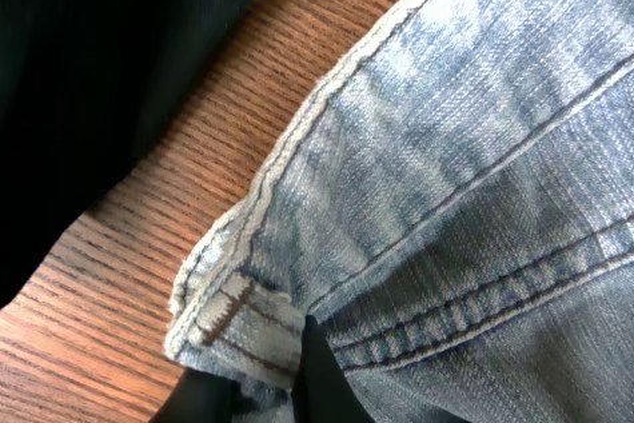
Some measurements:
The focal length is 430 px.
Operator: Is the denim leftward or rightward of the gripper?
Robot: Right for the denim.
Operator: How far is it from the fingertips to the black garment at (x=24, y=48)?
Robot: Something like 0.072 meters.
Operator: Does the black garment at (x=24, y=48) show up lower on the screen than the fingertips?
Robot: No.
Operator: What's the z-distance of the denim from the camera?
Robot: About 0.097 meters from the camera.
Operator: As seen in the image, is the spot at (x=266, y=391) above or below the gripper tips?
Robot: In the image, the spot at (x=266, y=391) is below the gripper tips.
